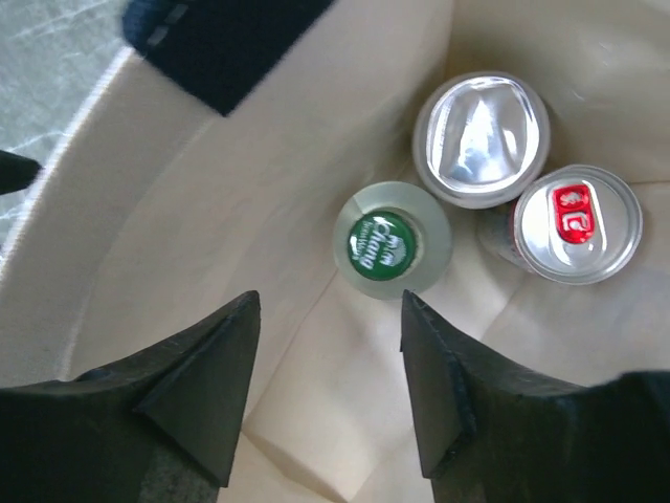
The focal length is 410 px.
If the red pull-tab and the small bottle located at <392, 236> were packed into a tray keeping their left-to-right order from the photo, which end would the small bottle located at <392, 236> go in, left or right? left
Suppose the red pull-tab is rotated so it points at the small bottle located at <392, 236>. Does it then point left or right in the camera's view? left
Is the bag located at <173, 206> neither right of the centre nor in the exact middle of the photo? yes
